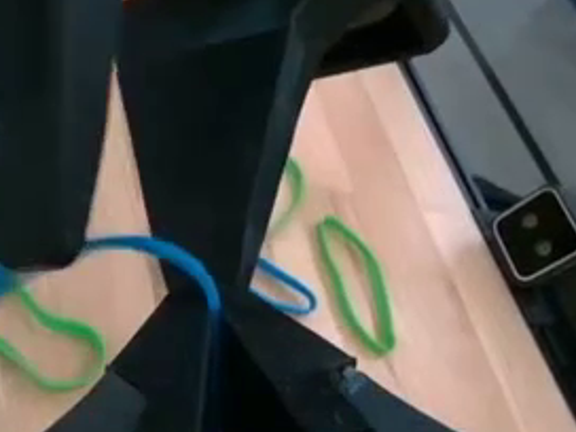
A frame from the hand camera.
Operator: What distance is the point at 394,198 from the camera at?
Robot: The depth is 426 millimetres.
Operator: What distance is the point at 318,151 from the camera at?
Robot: The depth is 414 millimetres.
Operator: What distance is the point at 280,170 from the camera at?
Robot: The depth is 125 millimetres.
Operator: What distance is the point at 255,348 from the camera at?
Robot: The depth is 83 millimetres.
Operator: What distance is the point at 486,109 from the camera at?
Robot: The depth is 2460 millimetres.
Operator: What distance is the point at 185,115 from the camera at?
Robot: The depth is 131 millimetres.
